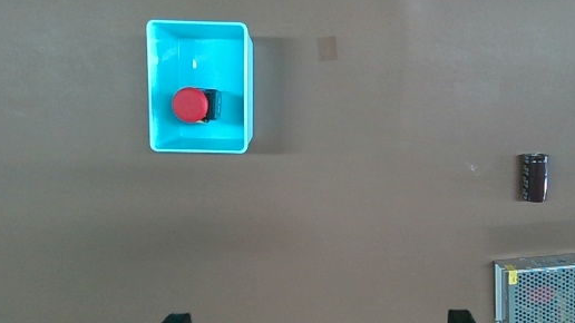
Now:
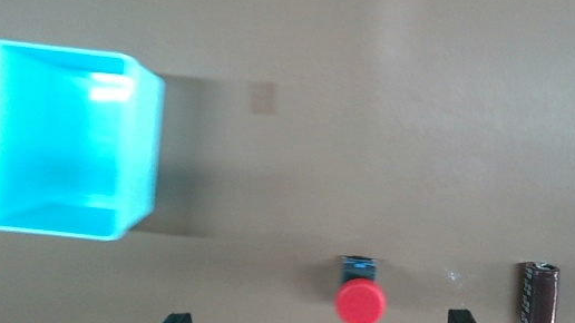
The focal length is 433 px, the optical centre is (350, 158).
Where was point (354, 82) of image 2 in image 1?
[393, 32]
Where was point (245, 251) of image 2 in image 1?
[323, 161]
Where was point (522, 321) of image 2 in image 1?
[523, 194]
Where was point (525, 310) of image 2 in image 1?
[525, 186]
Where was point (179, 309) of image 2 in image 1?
[279, 206]
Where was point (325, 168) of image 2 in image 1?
[376, 96]
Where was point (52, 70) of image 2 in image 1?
[174, 40]
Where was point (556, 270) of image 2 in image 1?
[546, 156]
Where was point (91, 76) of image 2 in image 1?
[201, 42]
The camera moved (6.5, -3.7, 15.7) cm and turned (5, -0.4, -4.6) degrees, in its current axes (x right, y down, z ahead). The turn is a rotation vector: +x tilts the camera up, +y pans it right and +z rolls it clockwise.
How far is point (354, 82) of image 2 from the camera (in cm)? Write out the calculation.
Same point in image 1: (393, 32)
Lens distortion: small
Without the rotation = (393, 32) rotated by (-5, 0.4, 4.6) degrees = (403, 76)
Disparity in x = 403 - 354 = 49 px
Pixels from centre = 403 - 350 = 53 px
Depth = (focal length * move right - pixels from centre * move ahead) / disparity = (433 * 6.5 - 53 * 15.7) / 49 = (2814.5 - 832.1) / 49 = 1982.4 / 49 = 40.5 cm
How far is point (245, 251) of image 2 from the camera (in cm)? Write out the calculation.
Same point in image 1: (323, 161)
Lens distortion: small
Without the rotation = (323, 161) rotated by (-5, 0.4, 4.6) degrees = (324, 197)
Disparity in x = 324 - 245 = 79 px
Pixels from centre = 324 - 350 = -26 px
Depth = (focal length * move right - pixels from centre * move ahead) / disparity = (433 * 6.5 - (-26) * 15.7) / 79 = (2814.5 - (-408.2)) / 79 = 3222.7 / 79 = 40.8 cm
